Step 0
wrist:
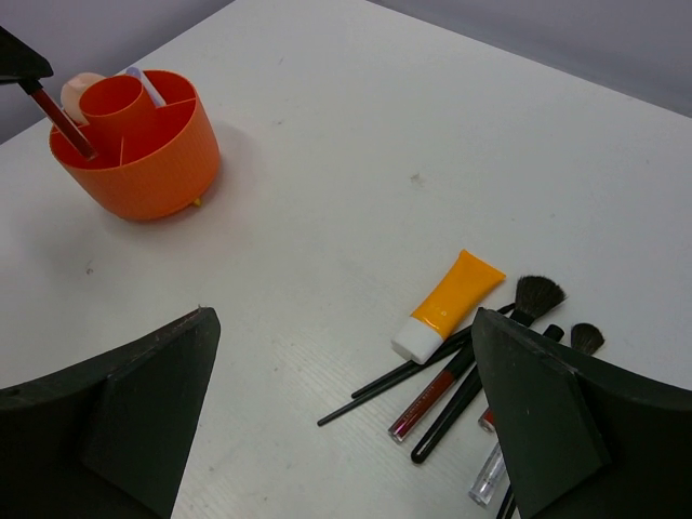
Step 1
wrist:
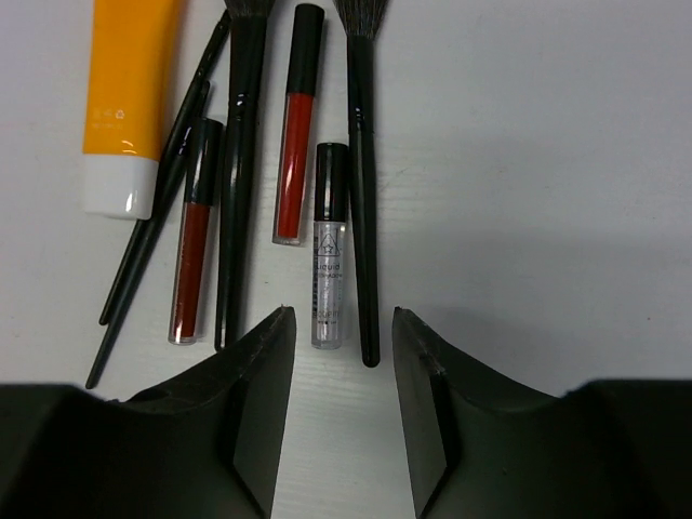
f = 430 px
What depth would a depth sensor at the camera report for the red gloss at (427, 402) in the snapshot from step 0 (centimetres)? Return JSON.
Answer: {"answer_cm": 32.4}
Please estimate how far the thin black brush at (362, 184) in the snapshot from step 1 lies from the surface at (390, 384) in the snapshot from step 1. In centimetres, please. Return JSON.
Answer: {"answer_cm": 9.1}
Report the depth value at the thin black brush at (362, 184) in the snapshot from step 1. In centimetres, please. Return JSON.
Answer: {"answer_cm": 18.1}
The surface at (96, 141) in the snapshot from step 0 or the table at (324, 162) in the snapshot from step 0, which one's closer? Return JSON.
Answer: {"answer": "surface at (96, 141) in the snapshot from step 0"}
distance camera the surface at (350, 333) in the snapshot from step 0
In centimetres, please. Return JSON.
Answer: {"answer_cm": 37.0}
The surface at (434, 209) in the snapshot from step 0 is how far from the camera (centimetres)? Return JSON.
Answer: {"answer_cm": 43.4}
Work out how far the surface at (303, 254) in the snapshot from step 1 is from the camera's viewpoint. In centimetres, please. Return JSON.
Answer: {"answer_cm": 19.6}
